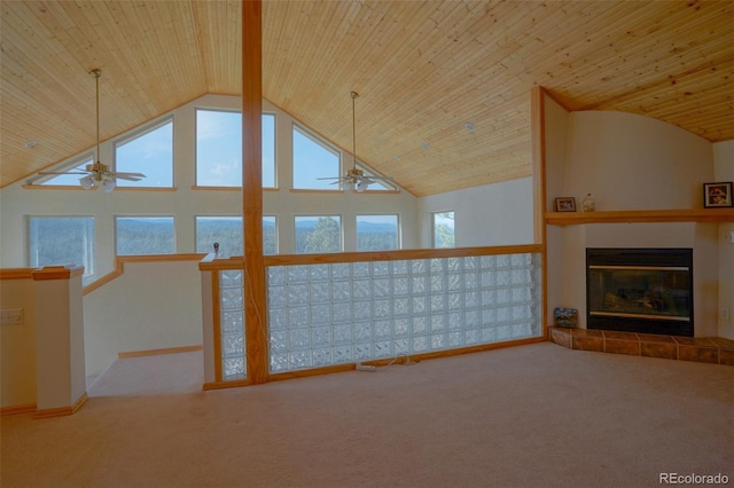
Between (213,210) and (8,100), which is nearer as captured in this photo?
(8,100)

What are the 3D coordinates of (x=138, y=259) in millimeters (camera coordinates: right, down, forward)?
(-2681, 181, 4344)

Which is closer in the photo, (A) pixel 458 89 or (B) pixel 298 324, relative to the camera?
(B) pixel 298 324

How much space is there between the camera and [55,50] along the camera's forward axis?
3676mm

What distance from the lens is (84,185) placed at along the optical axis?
14.3ft

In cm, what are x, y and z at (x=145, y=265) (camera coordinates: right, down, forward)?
(-261, 25, 437)

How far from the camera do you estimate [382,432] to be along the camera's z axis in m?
2.09

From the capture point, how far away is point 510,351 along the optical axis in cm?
353

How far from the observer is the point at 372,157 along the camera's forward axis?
750cm

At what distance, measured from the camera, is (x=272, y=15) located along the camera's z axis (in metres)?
4.26

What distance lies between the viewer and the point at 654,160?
11.9ft

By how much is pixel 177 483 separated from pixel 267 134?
6833 millimetres

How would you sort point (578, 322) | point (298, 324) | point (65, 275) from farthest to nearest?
1. point (578, 322)
2. point (298, 324)
3. point (65, 275)

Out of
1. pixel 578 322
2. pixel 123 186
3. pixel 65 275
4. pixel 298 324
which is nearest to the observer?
pixel 65 275

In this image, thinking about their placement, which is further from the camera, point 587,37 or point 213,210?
point 213,210

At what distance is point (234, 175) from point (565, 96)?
5854 millimetres

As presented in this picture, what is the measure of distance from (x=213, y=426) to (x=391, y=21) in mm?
3854

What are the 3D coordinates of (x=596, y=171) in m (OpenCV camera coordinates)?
(2.38, -0.75, 3.84)

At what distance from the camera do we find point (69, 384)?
2.38 m

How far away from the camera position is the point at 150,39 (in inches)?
167

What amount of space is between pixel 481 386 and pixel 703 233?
2721 mm

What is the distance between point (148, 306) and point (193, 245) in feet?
9.44

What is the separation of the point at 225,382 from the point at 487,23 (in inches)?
147
